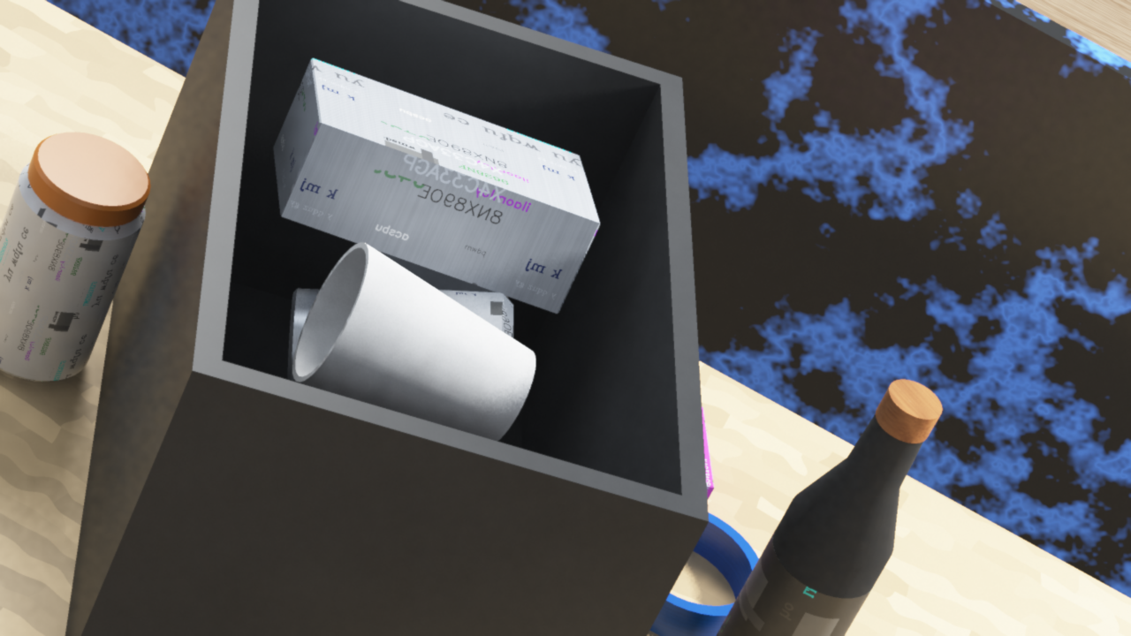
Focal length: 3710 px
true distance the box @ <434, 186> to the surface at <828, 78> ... 1.7 ft
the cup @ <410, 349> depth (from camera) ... 6.1 ft
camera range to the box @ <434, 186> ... 6.3 ft
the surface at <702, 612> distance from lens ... 6.7 ft
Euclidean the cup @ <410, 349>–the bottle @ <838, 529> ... 0.8 ft
